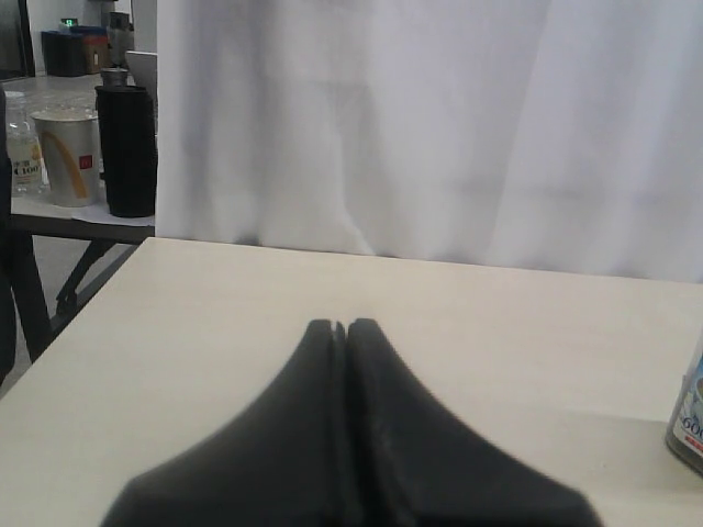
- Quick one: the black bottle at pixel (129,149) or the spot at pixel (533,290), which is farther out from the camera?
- That's the black bottle at pixel (129,149).
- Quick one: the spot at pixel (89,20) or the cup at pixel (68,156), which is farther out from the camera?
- That's the spot at pixel (89,20).
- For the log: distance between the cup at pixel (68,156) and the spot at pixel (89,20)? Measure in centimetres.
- 425.5 centimetres
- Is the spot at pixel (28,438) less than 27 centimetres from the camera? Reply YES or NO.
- NO.
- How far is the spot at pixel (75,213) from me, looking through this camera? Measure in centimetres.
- It's 79.6 centimetres away.
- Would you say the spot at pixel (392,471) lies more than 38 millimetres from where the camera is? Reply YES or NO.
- YES.
